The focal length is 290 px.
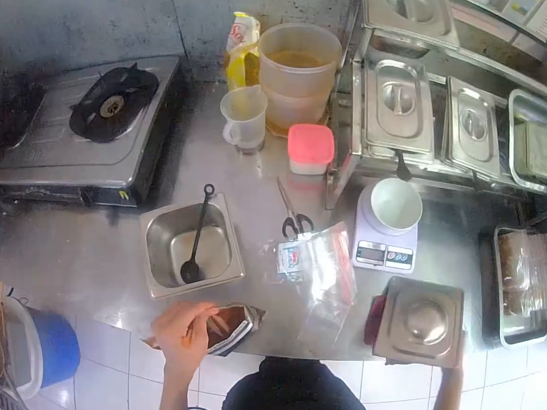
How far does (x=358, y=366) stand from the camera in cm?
116.5

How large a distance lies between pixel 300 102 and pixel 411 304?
1.585 feet

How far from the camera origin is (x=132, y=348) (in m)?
1.16

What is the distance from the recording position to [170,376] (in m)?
0.31

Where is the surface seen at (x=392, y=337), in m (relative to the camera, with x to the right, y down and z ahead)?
(0.212, 0.241, 0.453)

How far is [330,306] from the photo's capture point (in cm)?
53.3

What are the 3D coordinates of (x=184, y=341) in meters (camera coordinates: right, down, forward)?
(-0.106, 0.152, 0.291)

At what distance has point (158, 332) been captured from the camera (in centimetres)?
30.9

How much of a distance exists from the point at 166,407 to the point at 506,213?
2.654 ft

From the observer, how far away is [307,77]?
1.926 feet

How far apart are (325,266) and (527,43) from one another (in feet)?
2.29

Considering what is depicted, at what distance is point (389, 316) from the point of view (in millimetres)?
483

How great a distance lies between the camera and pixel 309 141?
0.59 metres

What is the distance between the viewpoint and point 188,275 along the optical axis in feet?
1.76

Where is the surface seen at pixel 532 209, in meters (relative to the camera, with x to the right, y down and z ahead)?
(0.646, 0.001, 0.507)
